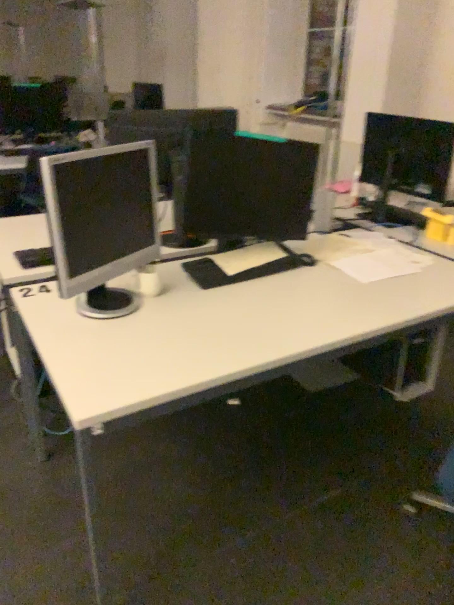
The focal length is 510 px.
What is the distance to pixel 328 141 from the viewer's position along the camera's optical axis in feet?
7.50

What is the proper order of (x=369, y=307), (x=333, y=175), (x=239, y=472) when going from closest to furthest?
1. (x=369, y=307)
2. (x=239, y=472)
3. (x=333, y=175)

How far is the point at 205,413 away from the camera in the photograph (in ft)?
7.45

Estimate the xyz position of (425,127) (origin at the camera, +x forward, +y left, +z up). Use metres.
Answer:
(2.38, -0.94, 0.79)

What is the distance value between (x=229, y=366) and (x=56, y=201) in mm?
612

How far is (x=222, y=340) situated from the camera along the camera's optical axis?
141cm

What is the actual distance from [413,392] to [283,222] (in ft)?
3.50

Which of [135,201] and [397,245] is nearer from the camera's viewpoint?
[135,201]

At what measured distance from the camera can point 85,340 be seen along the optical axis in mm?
1379

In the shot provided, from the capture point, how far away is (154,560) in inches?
62.8

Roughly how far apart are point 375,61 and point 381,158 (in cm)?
110

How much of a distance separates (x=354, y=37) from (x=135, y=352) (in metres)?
2.88

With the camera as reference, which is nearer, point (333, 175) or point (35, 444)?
point (35, 444)

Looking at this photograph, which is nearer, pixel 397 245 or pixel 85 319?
pixel 85 319

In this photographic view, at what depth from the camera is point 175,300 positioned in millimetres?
1632

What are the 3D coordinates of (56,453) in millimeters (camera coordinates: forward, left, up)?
(2006, 672, -627)

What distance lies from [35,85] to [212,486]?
3662 mm

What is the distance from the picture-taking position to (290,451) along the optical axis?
206 centimetres

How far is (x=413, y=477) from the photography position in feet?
6.43

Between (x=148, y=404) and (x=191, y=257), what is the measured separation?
73cm

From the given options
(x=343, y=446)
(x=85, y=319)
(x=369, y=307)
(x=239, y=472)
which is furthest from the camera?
(x=343, y=446)

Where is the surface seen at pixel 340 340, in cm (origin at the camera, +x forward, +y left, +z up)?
(145, -33, -13)

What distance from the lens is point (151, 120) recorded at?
209 cm
